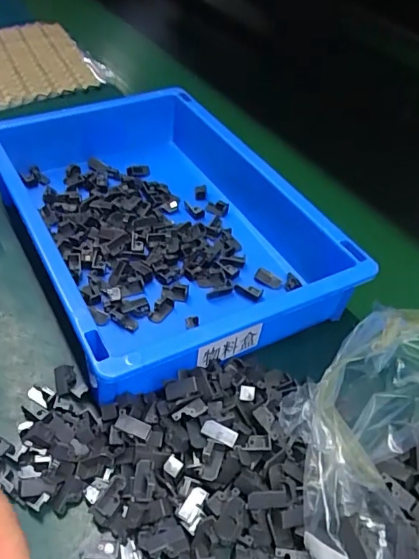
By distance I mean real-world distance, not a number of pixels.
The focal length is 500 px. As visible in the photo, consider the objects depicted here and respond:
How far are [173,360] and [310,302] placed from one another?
0.102 metres

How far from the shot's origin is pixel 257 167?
43.1 centimetres

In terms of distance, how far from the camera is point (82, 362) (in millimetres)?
352

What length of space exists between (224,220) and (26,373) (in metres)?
0.223

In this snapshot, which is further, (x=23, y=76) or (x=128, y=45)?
(x=128, y=45)

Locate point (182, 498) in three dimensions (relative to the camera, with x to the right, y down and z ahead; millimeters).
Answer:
(-16, 127, 280)

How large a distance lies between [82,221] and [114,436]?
0.671 ft

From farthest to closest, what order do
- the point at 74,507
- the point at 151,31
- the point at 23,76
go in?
the point at 151,31
the point at 23,76
the point at 74,507

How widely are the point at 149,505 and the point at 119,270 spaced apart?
0.185 metres

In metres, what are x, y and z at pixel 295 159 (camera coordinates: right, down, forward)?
(0.106, -0.148, 0.629)

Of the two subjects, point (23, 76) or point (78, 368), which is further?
point (23, 76)

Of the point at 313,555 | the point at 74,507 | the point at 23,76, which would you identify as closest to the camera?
the point at 313,555

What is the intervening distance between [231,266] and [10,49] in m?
0.475

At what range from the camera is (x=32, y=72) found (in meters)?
0.634

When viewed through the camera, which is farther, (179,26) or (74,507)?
(179,26)

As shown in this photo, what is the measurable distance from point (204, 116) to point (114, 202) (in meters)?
0.122

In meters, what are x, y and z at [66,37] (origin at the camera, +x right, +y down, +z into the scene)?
(-0.198, -0.332, 0.691)

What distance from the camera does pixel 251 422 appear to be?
30.9 centimetres

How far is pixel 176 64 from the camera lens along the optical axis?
0.742 m

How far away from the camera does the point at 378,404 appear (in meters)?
0.315

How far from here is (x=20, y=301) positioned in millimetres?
394

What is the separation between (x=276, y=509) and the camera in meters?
0.276

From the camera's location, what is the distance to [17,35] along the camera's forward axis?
2.253 feet
